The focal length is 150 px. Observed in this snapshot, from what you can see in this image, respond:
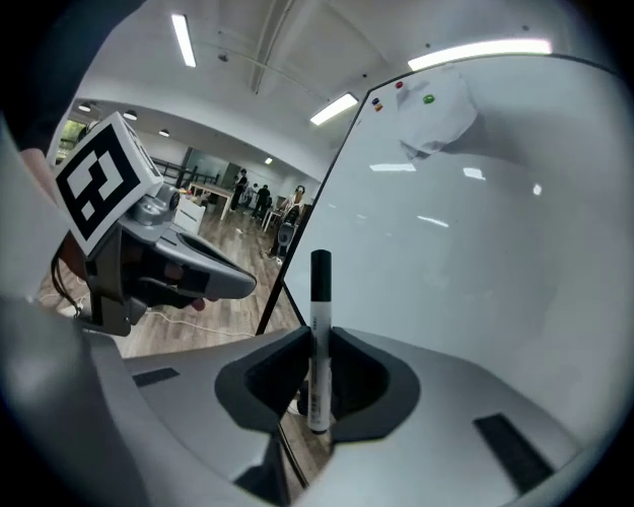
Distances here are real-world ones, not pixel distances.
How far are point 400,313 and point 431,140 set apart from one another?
33.0cm

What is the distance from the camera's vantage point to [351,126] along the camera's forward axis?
48.2 cm

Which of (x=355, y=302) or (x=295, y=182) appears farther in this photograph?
(x=295, y=182)

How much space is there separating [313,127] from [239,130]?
171.6cm

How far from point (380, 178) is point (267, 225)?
4.515m

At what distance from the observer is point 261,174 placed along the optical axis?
4452 millimetres

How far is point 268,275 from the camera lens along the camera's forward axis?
7.444 feet

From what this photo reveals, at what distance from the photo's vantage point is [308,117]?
110.35 inches

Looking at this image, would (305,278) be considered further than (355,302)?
Yes

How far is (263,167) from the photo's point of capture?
14.368ft

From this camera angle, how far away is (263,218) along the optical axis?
4.651m

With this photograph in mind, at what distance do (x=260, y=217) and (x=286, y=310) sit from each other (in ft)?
12.269

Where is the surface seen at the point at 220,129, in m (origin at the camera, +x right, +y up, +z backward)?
(-2.047, 2.623, -2.390)

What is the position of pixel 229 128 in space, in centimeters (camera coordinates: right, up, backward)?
(-186.5, 266.2, -245.7)

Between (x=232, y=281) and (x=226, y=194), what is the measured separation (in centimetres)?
464.6

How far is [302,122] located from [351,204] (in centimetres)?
393.5

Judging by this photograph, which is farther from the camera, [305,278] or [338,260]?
[305,278]

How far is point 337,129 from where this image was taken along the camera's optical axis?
281.8 centimetres

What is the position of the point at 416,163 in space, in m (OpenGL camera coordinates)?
(0.199, 0.180, -0.249)

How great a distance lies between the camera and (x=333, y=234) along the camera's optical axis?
16.43 inches

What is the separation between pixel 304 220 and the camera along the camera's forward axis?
576 mm

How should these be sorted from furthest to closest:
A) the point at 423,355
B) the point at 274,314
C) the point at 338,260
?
the point at 274,314 → the point at 338,260 → the point at 423,355

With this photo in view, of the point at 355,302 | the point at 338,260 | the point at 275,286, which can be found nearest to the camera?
the point at 355,302
